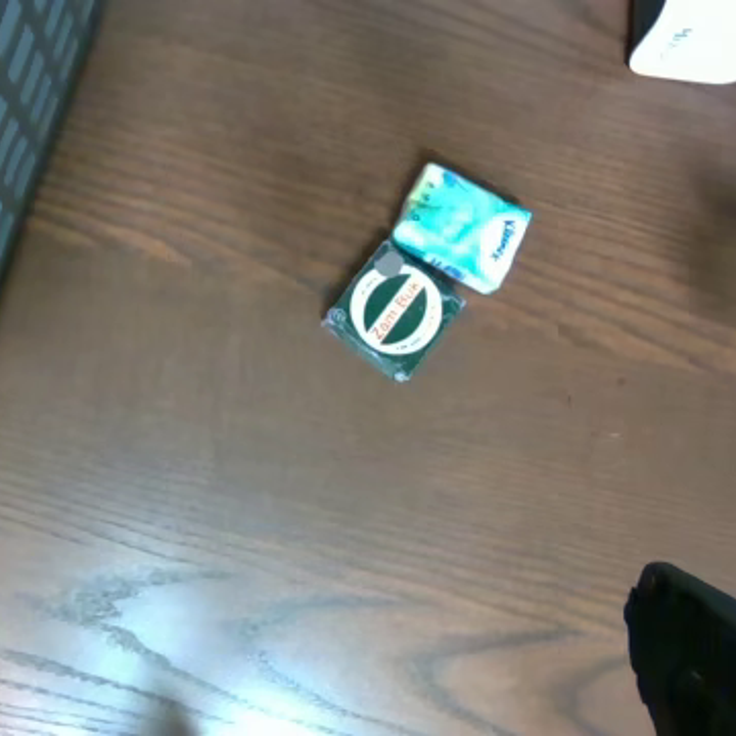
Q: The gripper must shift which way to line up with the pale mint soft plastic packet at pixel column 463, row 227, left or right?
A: right
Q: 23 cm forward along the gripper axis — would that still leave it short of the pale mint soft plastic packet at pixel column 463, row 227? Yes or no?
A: yes
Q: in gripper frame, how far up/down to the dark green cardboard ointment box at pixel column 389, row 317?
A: 7.6 cm down
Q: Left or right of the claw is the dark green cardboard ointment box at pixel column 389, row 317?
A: right
